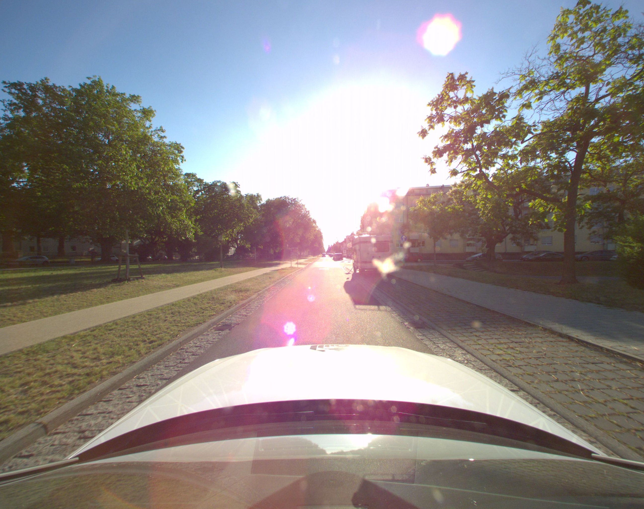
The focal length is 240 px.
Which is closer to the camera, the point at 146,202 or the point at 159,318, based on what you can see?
the point at 159,318

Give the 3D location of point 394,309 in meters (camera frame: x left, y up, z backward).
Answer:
(-1.92, -1.58, -6.82)

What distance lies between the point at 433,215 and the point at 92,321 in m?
19.6

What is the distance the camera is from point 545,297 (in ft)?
23.4

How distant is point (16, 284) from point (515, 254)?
54.1 meters

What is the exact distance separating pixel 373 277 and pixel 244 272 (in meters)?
10.1

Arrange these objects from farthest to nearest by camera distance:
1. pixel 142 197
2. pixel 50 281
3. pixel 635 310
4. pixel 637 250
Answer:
pixel 50 281
pixel 142 197
pixel 637 250
pixel 635 310

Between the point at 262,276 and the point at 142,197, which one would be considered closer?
the point at 142,197

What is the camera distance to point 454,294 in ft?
27.3

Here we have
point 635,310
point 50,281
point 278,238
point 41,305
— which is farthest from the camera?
point 278,238

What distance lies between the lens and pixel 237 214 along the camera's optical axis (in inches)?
739

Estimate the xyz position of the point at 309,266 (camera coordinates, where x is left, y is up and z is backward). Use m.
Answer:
(2.11, -1.65, -29.71)

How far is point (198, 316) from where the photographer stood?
607cm

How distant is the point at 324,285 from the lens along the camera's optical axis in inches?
448

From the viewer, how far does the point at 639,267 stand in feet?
25.7

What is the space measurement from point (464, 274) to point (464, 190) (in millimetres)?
4405

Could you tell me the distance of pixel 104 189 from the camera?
9.49 meters

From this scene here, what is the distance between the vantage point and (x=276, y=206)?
44.9 m

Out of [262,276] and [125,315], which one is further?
[262,276]

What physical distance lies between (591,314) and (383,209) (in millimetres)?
48701

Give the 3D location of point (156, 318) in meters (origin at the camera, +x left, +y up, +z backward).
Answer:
(3.94, -1.51, -5.59)

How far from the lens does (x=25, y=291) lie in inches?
339

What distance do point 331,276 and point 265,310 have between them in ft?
31.6
